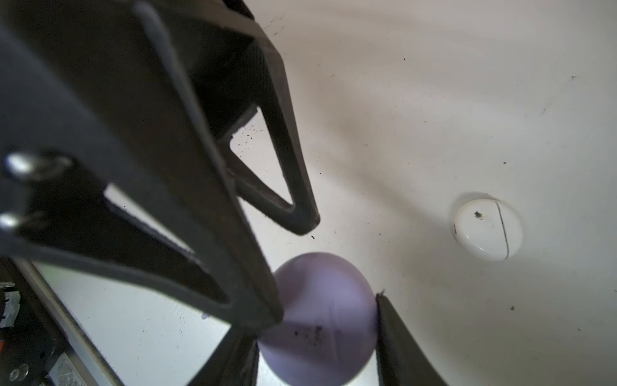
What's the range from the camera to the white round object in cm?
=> 18.0 centimeters.
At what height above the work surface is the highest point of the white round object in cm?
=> 2.1 centimeters.
